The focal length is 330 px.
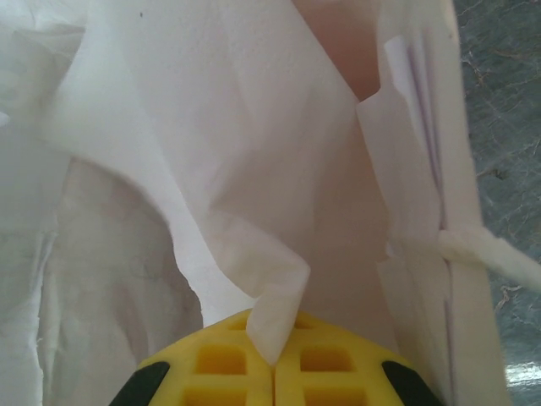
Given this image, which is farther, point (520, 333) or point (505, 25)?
point (505, 25)

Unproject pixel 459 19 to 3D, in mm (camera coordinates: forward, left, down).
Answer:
(287, -163, -159)

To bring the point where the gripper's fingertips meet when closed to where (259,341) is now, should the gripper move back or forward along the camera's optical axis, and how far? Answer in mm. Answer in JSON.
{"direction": "back", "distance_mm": 22}

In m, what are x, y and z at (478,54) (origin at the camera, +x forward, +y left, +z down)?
(0.279, -0.174, -0.124)

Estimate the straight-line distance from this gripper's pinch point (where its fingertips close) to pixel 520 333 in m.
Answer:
0.251

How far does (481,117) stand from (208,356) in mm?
295

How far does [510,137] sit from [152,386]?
0.309m

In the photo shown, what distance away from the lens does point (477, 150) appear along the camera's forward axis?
0.894ft

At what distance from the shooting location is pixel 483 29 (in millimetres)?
279

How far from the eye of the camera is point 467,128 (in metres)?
0.276

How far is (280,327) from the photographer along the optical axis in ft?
0.243

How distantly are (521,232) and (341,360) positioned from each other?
0.260 meters

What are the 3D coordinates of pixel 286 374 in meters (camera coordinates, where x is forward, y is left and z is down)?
(0.060, -0.002, 0.032)

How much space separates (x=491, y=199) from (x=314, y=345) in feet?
0.850

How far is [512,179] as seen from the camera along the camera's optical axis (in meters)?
0.262

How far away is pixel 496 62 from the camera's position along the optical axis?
27.4 cm

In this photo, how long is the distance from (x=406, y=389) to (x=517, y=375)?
0.270 meters

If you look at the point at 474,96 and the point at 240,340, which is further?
the point at 474,96

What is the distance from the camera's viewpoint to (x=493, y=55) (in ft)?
0.903

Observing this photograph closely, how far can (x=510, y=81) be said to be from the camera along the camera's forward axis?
0.883 ft

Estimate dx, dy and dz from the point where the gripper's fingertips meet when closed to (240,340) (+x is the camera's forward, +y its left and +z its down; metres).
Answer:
(-0.021, 0.008, -0.004)

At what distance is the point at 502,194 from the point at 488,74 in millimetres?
102

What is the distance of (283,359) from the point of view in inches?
2.56

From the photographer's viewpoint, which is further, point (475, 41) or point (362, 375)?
point (475, 41)

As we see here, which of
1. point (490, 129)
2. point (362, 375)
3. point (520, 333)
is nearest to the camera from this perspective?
point (362, 375)

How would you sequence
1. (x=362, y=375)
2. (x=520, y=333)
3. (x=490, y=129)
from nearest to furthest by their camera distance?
(x=362, y=375) → (x=520, y=333) → (x=490, y=129)

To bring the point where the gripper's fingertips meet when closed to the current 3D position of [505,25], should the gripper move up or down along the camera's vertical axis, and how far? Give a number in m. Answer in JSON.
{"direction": "up", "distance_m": 0.181}
